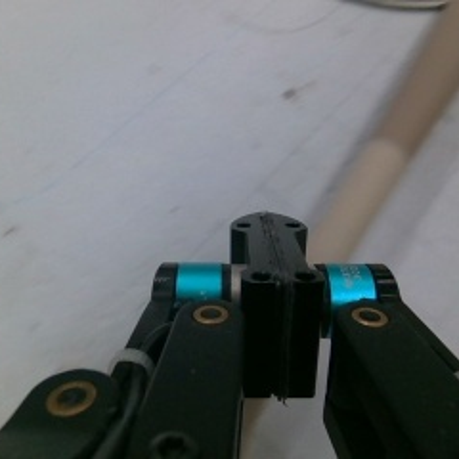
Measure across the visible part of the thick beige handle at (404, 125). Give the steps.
Physical span: about 1.6 cm
Edge pixels: (386, 114), (423, 138)
Span in the image = sqrt((423 - 386)^2 + (138 - 114)^2) = 44 px
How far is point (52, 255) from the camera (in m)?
0.141
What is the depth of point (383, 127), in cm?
15.5
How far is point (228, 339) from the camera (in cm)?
6.0
